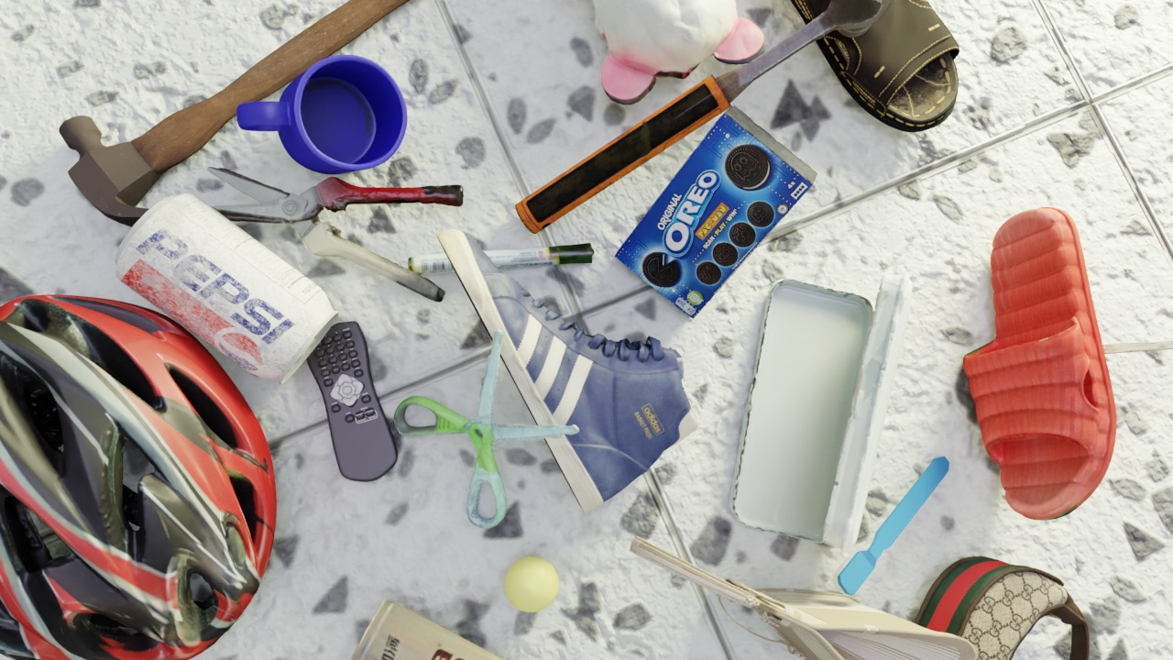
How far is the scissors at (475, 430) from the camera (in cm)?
60.1
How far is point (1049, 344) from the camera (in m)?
0.623
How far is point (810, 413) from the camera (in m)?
0.601
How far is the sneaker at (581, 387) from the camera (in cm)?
62.1
